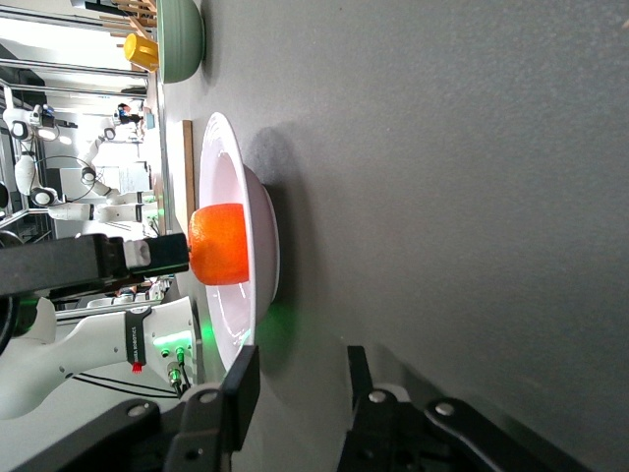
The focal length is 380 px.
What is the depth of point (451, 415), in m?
0.10
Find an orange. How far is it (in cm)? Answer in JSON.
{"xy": [217, 235], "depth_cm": 26.9}
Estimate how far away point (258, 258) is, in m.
0.23
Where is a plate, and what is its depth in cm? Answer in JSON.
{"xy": [239, 305], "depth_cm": 35.3}
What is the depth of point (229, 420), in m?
0.12
